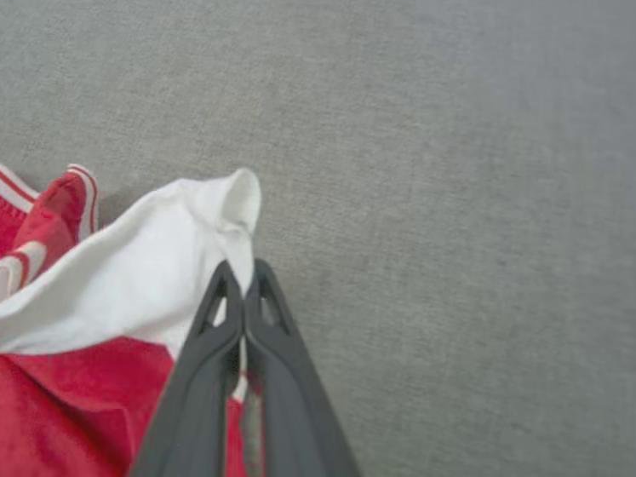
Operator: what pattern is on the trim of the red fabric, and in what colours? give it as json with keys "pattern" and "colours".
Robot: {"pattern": "stripes", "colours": ["red", "white"]}
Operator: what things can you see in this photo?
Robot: there's a white cloth, some red fabric with striped trim, and a dark gripper over a plain grey surface.
Operator: How far off is the spot at (415, 278) from whoever took this picture, in inches? Leave out the unit.
Robot: 8.1
Operator: Which object lies further away from the lens, the spot at (348, 139) or the white cloth at (118, 278)?
Robot: spot at (348, 139)
Operator: Report the depth value at the spot at (408, 343). Give it in inches. Leave out the unit.
Robot: 7.6
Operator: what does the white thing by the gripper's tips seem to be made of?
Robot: it seems to be made of soft, thin fabric.
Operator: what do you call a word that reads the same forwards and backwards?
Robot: a palindrome
